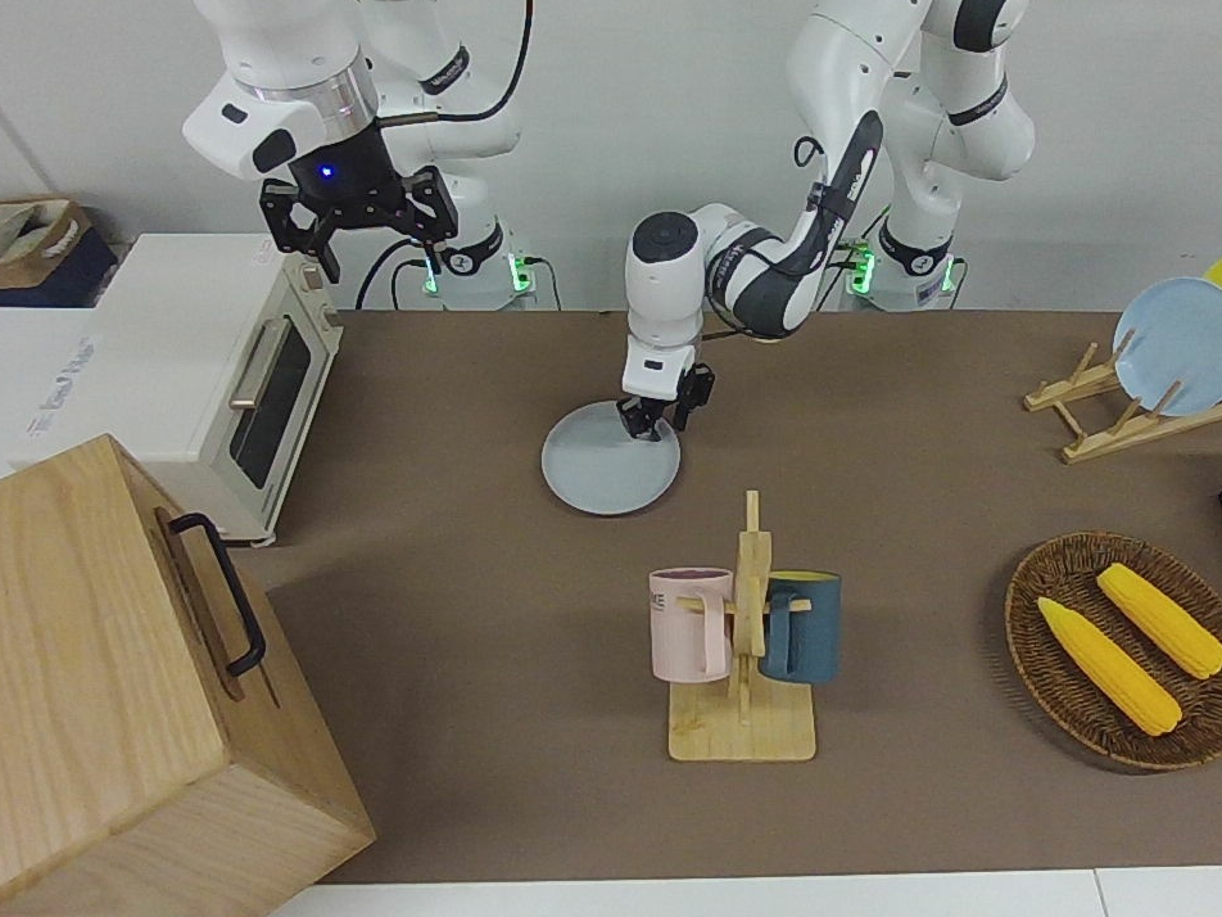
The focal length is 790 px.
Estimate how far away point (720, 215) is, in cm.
88.7
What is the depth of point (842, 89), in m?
0.81
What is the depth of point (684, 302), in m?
0.86
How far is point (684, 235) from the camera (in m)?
0.82
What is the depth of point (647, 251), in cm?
81.8
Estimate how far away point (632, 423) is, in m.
1.03
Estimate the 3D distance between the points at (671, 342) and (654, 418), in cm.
16.8
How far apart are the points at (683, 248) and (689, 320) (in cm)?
10.1
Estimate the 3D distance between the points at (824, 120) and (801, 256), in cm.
14.0
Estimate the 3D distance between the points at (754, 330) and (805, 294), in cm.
6.9
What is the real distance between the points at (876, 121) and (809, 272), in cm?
16.8
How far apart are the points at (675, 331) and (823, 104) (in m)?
0.28
